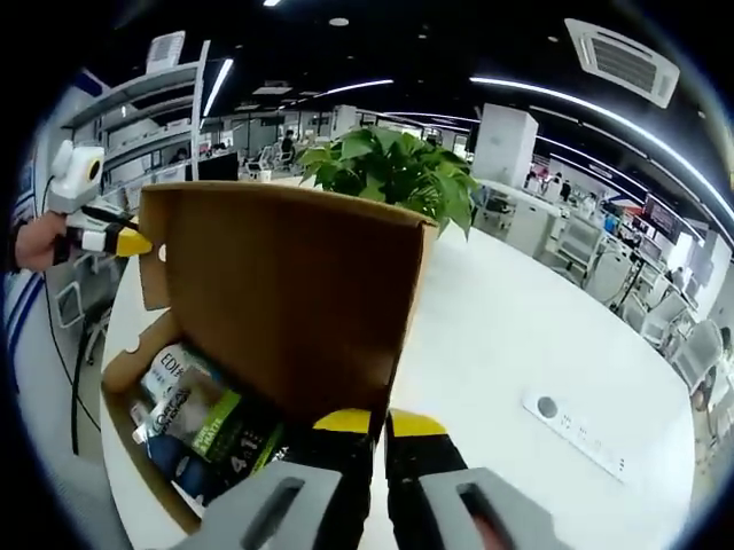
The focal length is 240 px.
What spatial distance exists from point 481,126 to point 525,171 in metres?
1.402

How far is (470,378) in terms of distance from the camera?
32.1cm

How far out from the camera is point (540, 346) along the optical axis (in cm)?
38.9

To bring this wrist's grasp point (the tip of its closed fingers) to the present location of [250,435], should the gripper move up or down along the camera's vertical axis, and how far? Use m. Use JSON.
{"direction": "down", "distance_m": 0.065}

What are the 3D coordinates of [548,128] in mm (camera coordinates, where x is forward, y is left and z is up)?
(3624, -3993, 3952)

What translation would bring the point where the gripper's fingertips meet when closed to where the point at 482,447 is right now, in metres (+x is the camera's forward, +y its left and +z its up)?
(0.106, -0.113, -0.130)

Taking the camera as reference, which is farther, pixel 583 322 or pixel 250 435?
pixel 583 322

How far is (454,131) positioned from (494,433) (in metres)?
6.199

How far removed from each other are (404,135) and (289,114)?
6.368 meters

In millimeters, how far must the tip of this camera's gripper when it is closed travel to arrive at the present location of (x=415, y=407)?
176

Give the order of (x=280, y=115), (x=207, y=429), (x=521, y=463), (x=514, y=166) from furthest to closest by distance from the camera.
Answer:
(x=280, y=115) > (x=514, y=166) > (x=521, y=463) > (x=207, y=429)

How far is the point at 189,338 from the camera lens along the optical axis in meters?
0.227

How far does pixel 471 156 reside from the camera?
15.022 ft

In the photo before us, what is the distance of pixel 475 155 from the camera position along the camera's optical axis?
437.9 centimetres

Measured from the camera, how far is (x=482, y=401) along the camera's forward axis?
0.950ft

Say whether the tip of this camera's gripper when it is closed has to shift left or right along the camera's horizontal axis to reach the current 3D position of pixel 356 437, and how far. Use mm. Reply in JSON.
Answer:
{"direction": "left", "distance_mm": 20}

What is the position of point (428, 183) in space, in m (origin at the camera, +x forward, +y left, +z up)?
(0.415, -0.091, 0.211)

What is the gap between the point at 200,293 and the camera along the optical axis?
0.175 metres

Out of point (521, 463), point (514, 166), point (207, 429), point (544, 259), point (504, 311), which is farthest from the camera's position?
point (514, 166)

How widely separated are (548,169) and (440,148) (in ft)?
20.661

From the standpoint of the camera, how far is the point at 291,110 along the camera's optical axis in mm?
4434

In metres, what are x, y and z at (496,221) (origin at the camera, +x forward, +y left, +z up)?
(3.853, -2.088, 1.331)

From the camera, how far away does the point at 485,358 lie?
356mm

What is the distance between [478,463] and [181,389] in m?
0.339

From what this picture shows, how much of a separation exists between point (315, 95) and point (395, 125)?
2.229m

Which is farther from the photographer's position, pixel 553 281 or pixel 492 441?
pixel 553 281

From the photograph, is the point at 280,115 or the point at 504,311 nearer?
the point at 504,311
